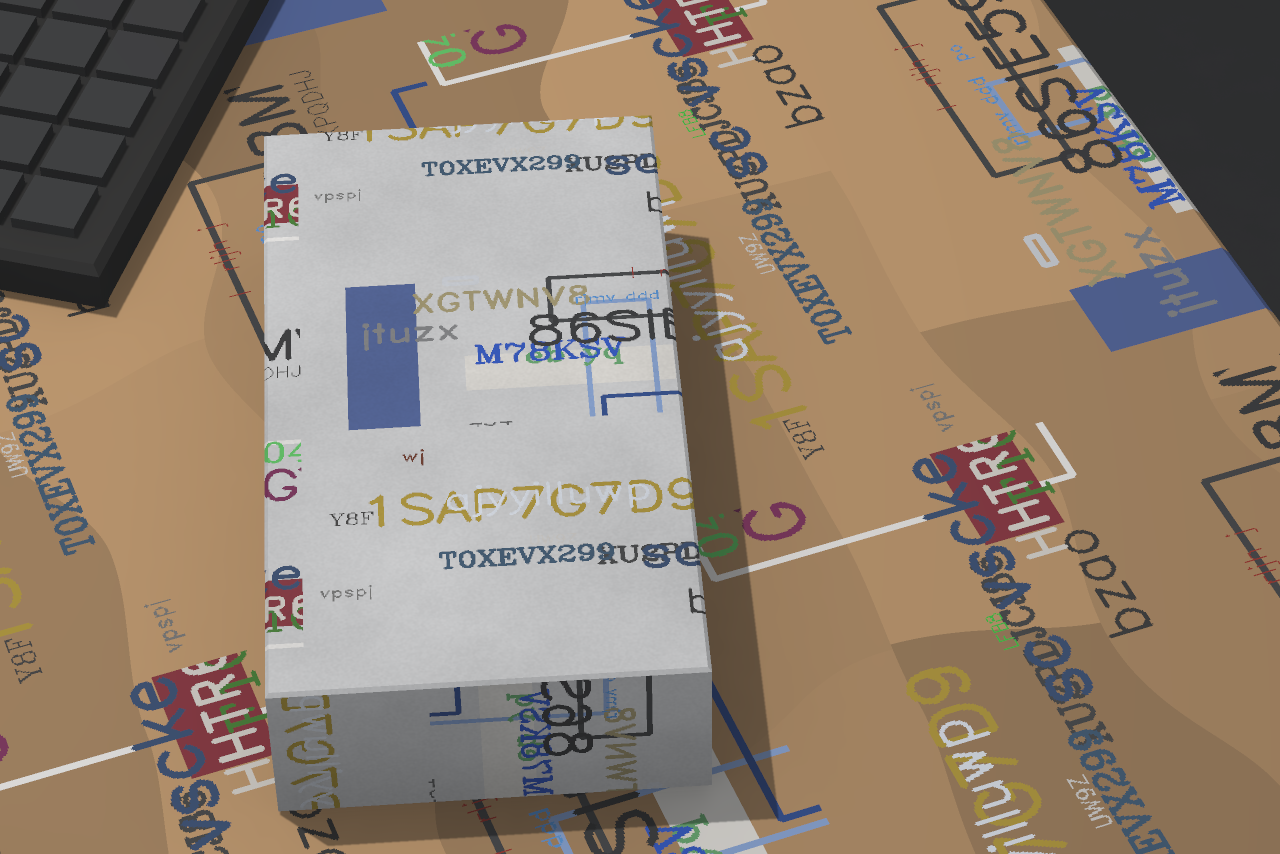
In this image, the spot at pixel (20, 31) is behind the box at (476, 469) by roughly 0.141 meters.
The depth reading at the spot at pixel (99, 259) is 0.946 meters.
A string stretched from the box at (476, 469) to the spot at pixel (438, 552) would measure 0.026 meters.
